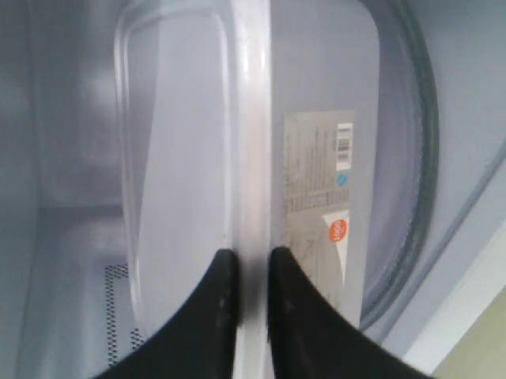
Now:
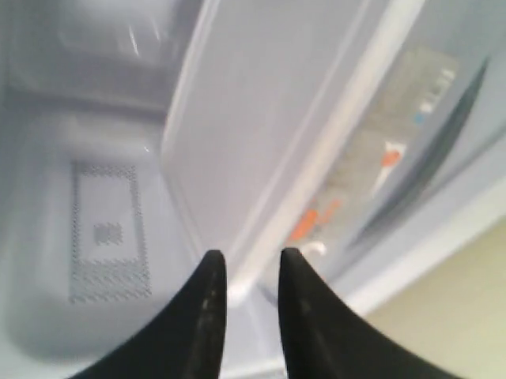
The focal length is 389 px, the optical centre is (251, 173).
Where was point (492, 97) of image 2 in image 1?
[458, 159]
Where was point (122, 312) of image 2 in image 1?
out of view
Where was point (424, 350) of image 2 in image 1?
out of view
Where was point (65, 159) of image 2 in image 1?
[99, 263]
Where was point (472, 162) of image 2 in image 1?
[457, 224]
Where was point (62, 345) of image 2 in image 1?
out of view
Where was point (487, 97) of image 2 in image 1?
[454, 160]
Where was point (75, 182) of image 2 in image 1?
[109, 285]
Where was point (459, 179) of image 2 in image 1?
[451, 242]
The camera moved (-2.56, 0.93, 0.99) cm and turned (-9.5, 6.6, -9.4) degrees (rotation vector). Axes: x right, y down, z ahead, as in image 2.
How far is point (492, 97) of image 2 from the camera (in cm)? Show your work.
In image 1: (458, 159)
Lens distortion: small
With the camera's turn undone = (458, 159) rotated by (9.5, -6.6, 9.4) degrees = (411, 126)
Disparity in x = 411 - 492 = -81 px
Pixels from centre = 411 - 251 = 160 px
Depth = (focal length * move right - pixels from centre * move ahead) / disparity = (389 * (-2.56) - 160 * 0.99) / (-81) = (-995.84 - 158.4) / (-81) = -1154.24 / (-81) = 14.2 cm
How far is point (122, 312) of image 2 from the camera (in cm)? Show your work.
In image 1: out of view, so can't triangulate
Estimated depth ~ 24.8 cm
